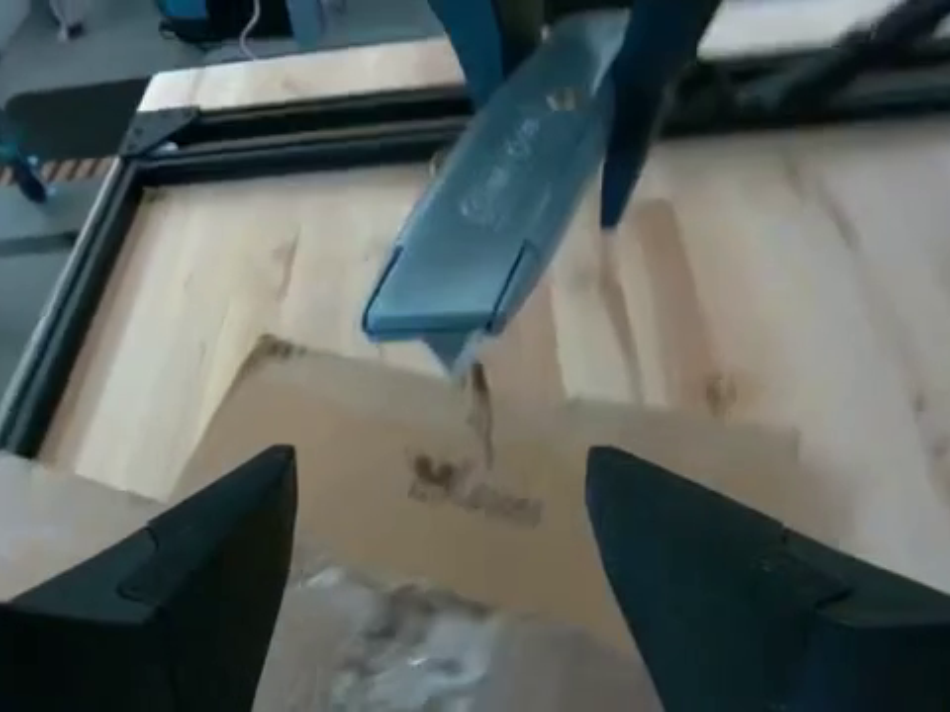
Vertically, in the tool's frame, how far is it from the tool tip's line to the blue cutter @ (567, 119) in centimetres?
up by 5.8 cm
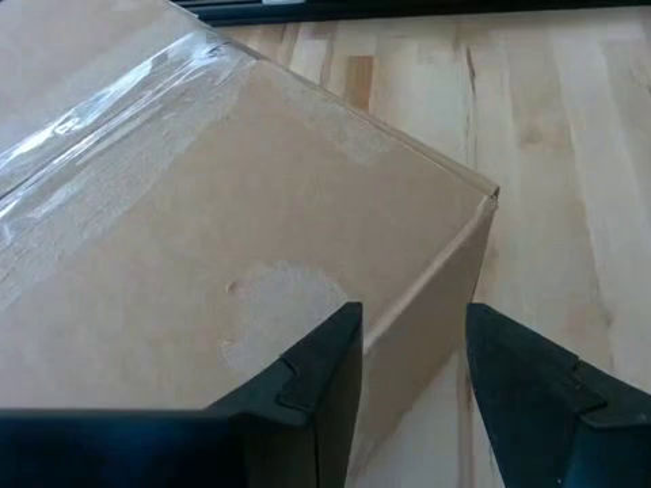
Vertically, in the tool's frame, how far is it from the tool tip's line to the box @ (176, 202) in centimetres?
up by 1.5 cm
